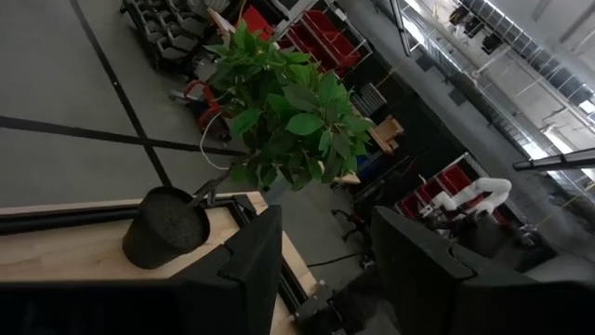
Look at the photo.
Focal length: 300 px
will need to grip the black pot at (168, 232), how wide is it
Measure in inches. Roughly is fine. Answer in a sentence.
For the black pot at (168, 232), the width is 4 inches.

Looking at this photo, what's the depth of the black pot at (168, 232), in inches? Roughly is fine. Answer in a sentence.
In this image, the depth of the black pot at (168, 232) is roughly 18 inches.

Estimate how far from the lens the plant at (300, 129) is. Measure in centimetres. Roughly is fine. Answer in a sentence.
Along the camera's viewing axis, the plant at (300, 129) is 33 centimetres out.

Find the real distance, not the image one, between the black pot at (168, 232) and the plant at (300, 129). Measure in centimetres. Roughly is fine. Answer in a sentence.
The distance of the black pot at (168, 232) from the plant at (300, 129) is about 28 centimetres.

